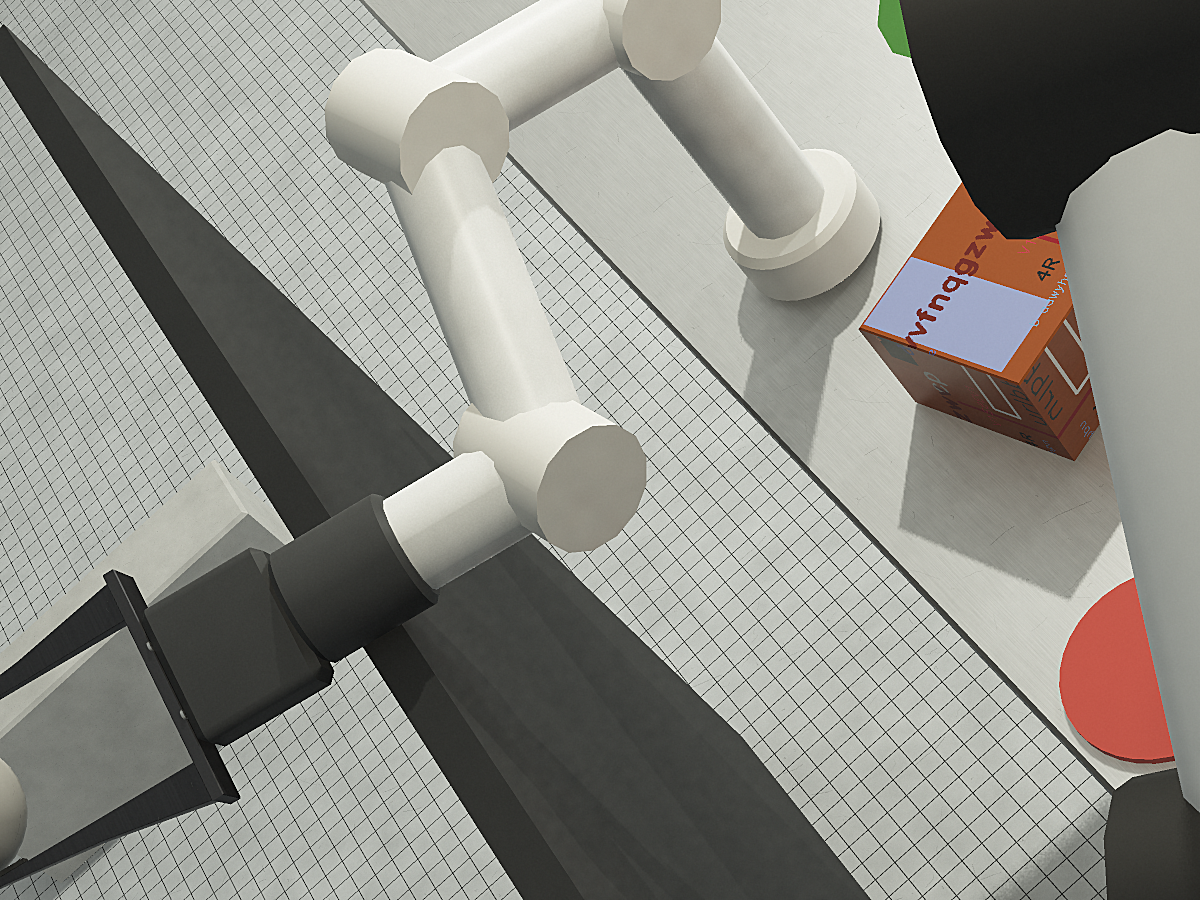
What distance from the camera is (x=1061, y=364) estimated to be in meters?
1.108

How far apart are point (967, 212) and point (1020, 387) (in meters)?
0.110

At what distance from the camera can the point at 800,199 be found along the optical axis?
1253 millimetres

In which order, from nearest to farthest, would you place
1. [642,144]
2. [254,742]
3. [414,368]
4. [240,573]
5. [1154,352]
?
[1154,352] < [240,573] < [642,144] < [254,742] < [414,368]

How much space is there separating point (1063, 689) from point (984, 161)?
1.507ft

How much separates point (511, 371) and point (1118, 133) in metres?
0.466

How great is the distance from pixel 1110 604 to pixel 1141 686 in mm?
45

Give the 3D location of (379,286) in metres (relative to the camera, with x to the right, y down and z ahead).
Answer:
(-0.253, -0.187, 2.890)

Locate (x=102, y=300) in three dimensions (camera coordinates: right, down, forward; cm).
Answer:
(-62.7, -18.8, 317.7)

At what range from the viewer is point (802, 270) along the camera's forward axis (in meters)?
1.261

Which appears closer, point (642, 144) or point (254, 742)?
point (642, 144)

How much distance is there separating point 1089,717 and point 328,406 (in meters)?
0.586

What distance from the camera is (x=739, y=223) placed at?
128.9 centimetres

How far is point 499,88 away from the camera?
3.675 ft

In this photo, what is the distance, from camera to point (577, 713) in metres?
1.375

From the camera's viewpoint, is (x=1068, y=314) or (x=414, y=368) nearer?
(x=1068, y=314)

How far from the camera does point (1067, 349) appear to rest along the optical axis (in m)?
1.107

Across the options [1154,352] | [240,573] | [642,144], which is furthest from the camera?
[642,144]

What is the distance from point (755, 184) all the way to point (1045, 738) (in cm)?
96.3

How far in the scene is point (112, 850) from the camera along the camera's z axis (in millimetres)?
2603

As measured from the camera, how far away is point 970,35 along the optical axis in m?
0.641

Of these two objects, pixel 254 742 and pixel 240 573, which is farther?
pixel 254 742

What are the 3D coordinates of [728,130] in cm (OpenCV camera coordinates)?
(6.2, -15.3, 121.0)
